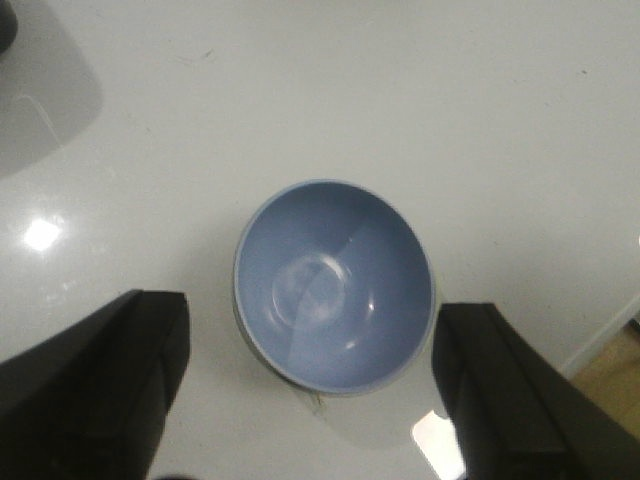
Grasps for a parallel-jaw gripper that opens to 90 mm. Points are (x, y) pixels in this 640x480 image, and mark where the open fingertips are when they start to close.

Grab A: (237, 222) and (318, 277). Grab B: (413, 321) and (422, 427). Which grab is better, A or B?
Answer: A

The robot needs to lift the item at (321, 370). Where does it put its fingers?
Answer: [[315, 317], [316, 428]]

